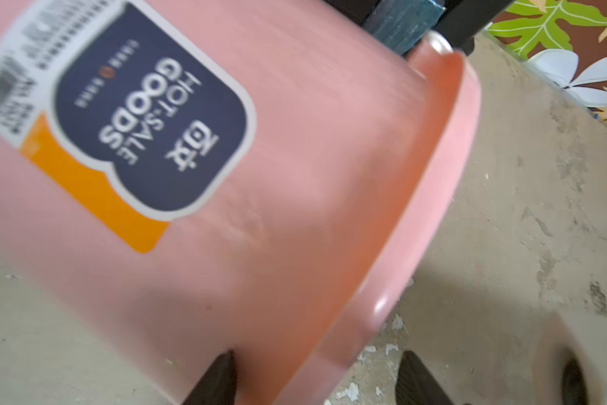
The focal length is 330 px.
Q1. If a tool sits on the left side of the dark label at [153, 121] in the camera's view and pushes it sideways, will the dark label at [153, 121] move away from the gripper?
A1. No

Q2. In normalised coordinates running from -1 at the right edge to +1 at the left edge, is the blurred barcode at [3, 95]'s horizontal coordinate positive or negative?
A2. Positive

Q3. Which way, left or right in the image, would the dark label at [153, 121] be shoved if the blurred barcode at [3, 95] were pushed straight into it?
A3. Right

